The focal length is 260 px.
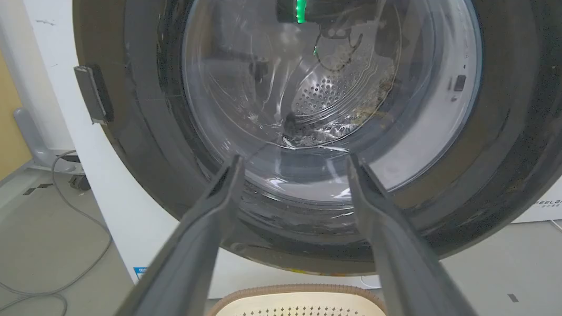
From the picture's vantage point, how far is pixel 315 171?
1.251ft

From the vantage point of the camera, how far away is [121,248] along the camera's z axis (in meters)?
0.446

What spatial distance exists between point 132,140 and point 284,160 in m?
0.196

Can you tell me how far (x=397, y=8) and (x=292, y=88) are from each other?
16.2 cm

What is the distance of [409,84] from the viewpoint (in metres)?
0.332

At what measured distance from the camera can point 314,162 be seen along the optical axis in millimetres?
385

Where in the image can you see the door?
(519, 122)

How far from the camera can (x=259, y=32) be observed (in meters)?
0.310

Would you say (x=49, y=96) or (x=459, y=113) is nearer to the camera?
(x=459, y=113)

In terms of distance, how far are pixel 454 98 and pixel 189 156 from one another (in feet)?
1.187

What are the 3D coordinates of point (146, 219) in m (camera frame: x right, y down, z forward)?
(-0.206, 0.094, 0.409)

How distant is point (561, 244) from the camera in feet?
2.161

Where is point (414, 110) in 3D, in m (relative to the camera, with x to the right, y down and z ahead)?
(0.188, -0.067, 0.345)

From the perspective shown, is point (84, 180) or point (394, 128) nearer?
point (394, 128)

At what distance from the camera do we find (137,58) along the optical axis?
266mm

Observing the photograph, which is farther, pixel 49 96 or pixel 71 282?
pixel 49 96

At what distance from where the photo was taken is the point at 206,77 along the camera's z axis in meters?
0.316

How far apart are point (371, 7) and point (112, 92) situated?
0.306 m
